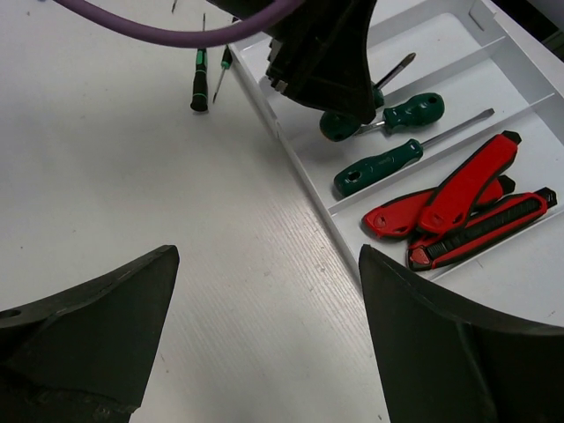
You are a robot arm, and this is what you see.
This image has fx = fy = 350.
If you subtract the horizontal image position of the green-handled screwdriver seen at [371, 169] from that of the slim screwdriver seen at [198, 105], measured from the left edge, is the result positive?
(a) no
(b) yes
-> (a)
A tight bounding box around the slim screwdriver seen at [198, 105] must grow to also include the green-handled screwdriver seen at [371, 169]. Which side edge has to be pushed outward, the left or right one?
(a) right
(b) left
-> (a)
